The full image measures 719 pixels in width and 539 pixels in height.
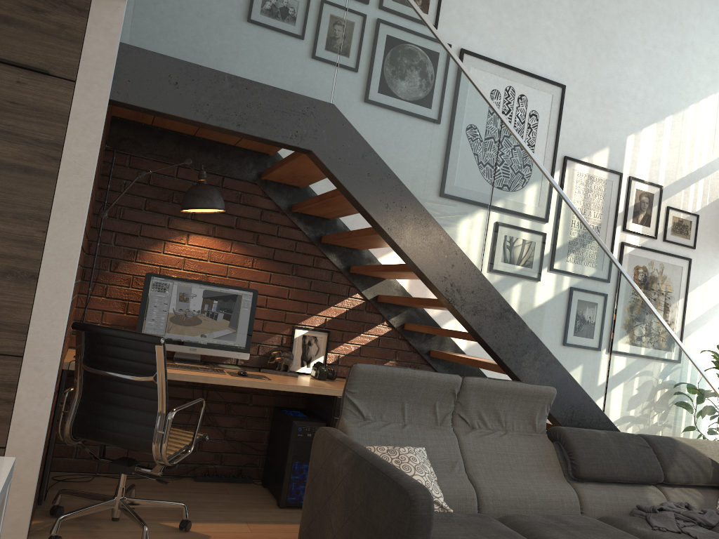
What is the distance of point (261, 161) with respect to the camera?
14.0 ft

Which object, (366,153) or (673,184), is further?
(673,184)

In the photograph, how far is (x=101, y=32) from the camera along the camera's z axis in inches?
104

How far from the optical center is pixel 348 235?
395 centimetres

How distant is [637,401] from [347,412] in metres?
2.11

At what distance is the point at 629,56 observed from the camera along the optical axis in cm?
559

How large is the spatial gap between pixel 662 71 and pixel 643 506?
414 centimetres

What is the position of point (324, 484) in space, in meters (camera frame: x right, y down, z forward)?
(-0.16, 0.98, 2.82)

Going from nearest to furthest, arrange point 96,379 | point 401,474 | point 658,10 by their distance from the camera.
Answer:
point 401,474, point 96,379, point 658,10

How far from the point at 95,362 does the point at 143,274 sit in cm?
114

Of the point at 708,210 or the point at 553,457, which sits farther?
the point at 708,210

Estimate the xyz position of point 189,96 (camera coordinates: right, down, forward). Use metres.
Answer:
(-0.80, -0.81, 2.92)

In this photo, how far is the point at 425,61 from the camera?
3467 mm

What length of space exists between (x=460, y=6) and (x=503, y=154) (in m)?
1.87

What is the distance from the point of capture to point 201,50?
2989mm

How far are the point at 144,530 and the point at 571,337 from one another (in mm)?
2619

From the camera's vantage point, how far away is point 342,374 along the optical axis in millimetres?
4501

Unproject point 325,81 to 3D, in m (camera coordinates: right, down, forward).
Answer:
(-0.18, -0.98, 3.23)

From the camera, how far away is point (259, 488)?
160 inches

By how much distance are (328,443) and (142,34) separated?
82.1 inches

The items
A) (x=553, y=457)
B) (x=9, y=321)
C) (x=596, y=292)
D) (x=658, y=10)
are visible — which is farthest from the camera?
(x=658, y=10)

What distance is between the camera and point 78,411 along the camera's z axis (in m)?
2.96

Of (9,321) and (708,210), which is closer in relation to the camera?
(9,321)
